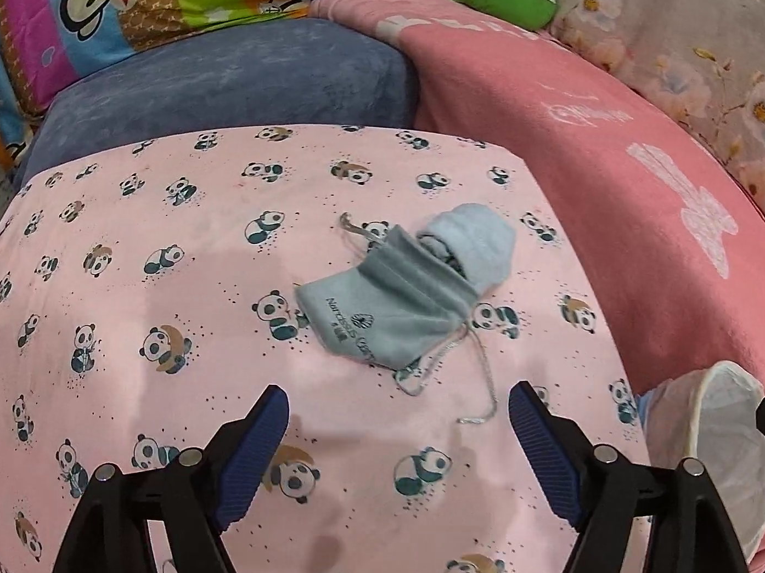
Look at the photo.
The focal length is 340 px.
Query: Robot gripper fingers open to 0.036 m: is the grey drawstring pouch too wide to fit between them? Write 1 for yes and 0 for no.
Result: 1
Query: For a robot that picked up the blue cushion located at column 226, row 85, which way would it carry it to reach the grey drawstring pouch, left or right in the frame?
Result: right
Query: where is the pink panda-print table cover located at column 117, row 332 relative to the pale blue cloth located at column 473, row 251 in camera left/right, up/down, forward/back terms?
Result: left by 0.227 m, then down by 0.050 m, then back by 0.040 m
Query: Looking at the blue cushion located at column 226, row 85, would the pale blue cloth located at column 473, row 251 have to come closer to the camera or go farther from it to end up there?
Result: farther
